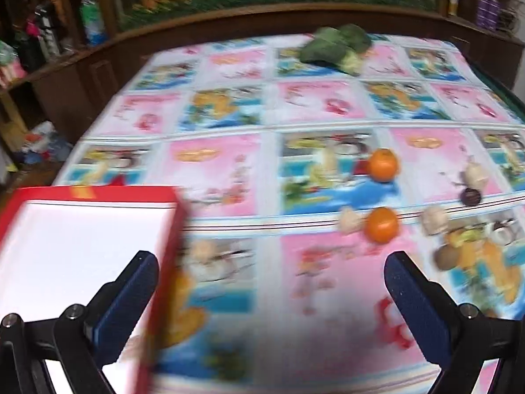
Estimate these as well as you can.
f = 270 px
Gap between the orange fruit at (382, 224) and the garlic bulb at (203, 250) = 12.5 cm
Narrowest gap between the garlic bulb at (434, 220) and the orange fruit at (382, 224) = 3.2 cm
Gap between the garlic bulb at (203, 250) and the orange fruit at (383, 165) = 16.2 cm
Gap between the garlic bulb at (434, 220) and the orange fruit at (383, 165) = 5.0 cm
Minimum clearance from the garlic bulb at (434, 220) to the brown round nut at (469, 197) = 4.8 cm
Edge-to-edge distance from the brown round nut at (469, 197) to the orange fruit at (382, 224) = 9.6 cm
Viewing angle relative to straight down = 41 degrees
